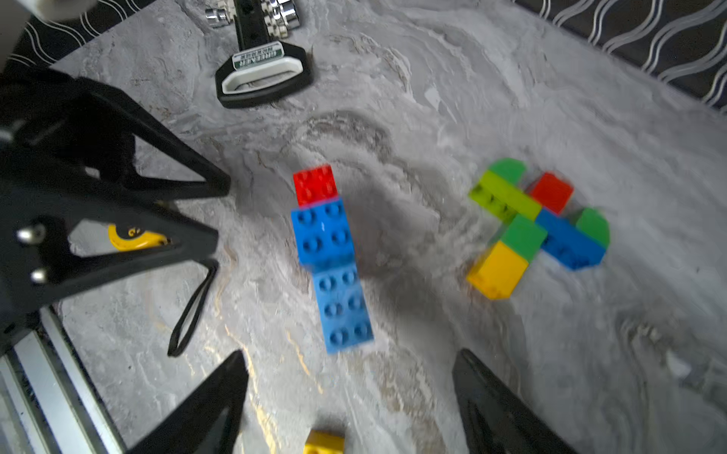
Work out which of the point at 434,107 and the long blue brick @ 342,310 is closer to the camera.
long blue brick @ 342,310
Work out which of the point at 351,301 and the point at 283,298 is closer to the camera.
point at 351,301
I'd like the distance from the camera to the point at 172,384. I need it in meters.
0.244
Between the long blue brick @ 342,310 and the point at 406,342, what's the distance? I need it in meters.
0.115
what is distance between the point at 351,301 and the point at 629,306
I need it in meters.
0.292
